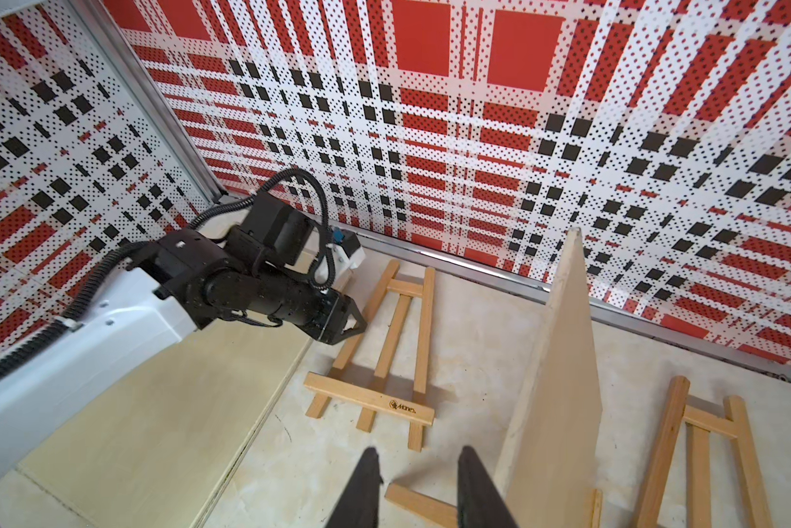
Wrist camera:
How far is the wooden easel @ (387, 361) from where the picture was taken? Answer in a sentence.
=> From where the picture was taken, the wooden easel @ (387, 361) is about 51.4 cm away.
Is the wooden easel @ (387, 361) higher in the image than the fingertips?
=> Yes.
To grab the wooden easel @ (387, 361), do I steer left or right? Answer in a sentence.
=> For alignment with the wooden easel @ (387, 361), the direction of travel is left.
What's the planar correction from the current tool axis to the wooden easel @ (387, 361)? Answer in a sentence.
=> The alignment correction needed for the wooden easel @ (387, 361) in the gripper's own frame is 4.4 cm to the left and 24.2 cm down.
